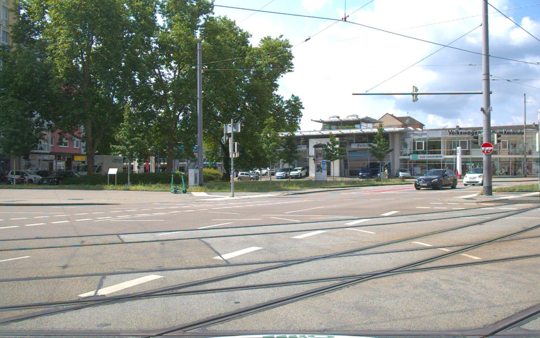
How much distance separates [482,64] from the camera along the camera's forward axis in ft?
80.5

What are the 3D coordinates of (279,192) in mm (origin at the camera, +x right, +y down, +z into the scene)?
(362, 1753, 31769)

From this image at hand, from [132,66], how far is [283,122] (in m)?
19.5

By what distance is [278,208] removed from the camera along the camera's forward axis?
59.4ft

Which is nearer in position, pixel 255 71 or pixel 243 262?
pixel 243 262

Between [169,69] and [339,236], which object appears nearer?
[339,236]

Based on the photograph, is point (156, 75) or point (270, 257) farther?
point (156, 75)

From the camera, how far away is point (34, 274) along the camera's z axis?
686 cm

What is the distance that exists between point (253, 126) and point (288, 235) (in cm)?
3857

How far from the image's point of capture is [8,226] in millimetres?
12571

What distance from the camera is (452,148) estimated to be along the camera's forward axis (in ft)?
233

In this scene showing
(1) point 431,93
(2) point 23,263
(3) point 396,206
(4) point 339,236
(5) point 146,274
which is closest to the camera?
(5) point 146,274

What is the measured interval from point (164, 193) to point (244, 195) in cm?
523

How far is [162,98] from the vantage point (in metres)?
43.5

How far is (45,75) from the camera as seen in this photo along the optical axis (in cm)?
4265

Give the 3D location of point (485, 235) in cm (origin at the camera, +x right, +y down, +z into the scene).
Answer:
(473, 148, 1016)

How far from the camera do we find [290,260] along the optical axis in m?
7.65

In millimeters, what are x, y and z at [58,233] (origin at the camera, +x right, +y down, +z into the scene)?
(-5372, 1594, 11312)

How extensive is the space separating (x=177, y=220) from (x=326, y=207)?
6.55 m

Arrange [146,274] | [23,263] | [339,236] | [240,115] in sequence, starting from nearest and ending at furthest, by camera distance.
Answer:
[146,274] → [23,263] → [339,236] → [240,115]

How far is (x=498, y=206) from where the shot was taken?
57.8 feet

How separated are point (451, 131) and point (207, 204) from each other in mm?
59530

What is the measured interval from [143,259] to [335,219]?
7373 millimetres
